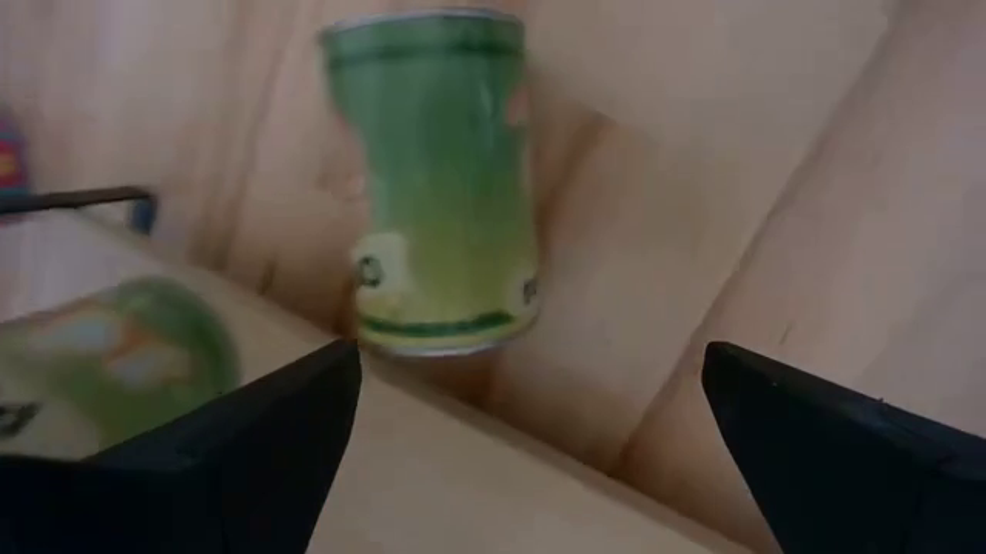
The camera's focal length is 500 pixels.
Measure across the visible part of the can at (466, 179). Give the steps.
Physical span ≈ 4.9 cm
Edges: (368, 192), (527, 171)
Span in the image = sqrt((527 - 368)^2 + (192 - 171)^2) = 160 px
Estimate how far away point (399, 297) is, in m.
0.15
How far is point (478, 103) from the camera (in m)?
0.14
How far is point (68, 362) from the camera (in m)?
0.14
